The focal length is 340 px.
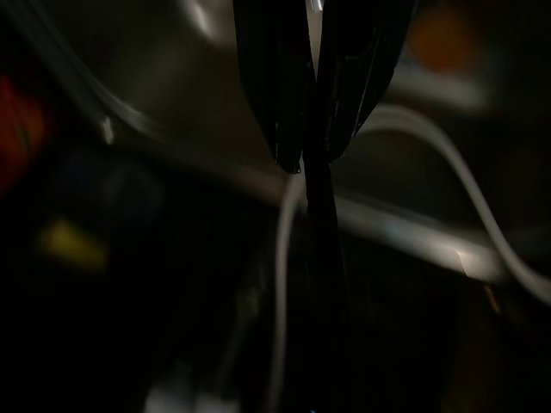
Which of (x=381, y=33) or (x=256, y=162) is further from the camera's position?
(x=256, y=162)

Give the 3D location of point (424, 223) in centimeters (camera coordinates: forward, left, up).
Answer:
(38.4, -16.9, -1.3)

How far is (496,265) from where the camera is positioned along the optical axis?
36.8cm

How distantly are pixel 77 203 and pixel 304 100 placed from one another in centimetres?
46.0

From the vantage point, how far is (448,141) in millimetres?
406

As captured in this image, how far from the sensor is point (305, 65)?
0.07m

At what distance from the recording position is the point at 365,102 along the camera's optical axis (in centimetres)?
7.6

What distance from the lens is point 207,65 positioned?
47.2 cm

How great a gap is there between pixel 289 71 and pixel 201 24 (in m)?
0.48

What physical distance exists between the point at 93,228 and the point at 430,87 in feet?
1.55

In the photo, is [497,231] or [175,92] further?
[175,92]

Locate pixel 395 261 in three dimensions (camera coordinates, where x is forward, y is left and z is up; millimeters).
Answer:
(429, -152, -63)

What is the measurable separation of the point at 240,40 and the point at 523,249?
385mm

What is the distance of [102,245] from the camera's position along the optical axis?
0.45m

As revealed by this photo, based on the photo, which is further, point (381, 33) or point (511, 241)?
point (511, 241)

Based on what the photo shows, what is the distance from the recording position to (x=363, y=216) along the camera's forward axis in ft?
1.32

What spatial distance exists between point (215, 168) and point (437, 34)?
302 millimetres

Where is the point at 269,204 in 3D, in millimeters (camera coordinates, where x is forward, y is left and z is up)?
(438, 8, 10)

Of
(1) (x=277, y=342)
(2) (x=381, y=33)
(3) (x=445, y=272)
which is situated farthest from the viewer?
(3) (x=445, y=272)

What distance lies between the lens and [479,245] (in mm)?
365

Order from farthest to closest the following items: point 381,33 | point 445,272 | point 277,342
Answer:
1. point 445,272
2. point 277,342
3. point 381,33

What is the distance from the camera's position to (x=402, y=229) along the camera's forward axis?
1.284 ft

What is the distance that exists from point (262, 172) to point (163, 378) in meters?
0.26
